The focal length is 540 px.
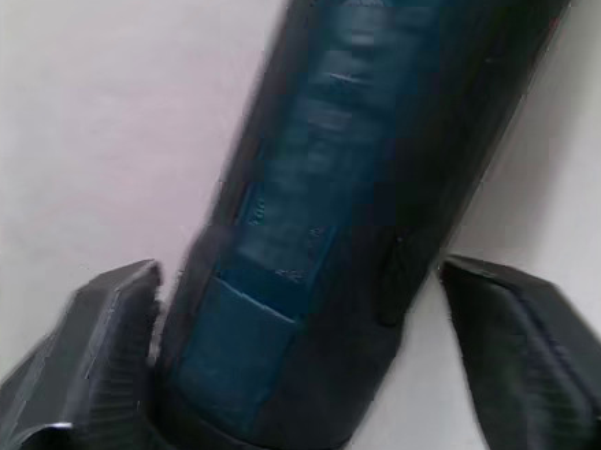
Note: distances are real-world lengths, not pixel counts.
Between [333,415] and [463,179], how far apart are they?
0.04 meters

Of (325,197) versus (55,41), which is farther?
(55,41)

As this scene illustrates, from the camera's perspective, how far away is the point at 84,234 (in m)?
0.13

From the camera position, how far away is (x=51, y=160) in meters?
0.13

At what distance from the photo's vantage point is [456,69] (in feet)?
0.24

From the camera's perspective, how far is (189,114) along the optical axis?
11.3 centimetres

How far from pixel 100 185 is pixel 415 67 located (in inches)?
3.26

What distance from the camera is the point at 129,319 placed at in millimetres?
81

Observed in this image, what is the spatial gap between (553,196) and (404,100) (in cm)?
4.8

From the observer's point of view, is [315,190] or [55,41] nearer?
[315,190]

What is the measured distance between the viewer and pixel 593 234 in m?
0.11

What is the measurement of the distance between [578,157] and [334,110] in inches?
2.13

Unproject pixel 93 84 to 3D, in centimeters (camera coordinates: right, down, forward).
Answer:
(-4.6, -3.1, 11.7)

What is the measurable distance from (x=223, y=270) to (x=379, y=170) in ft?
0.09

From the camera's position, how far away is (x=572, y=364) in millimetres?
67

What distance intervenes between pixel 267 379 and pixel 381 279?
0.02 metres

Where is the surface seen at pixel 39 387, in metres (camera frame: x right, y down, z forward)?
(-0.032, 0.020, 0.062)

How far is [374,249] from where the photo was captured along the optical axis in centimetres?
7.8

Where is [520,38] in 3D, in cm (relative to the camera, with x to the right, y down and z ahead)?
(3.0, -2.6, 7.7)

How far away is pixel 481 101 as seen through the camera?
7.5cm

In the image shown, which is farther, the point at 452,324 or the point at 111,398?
the point at 452,324
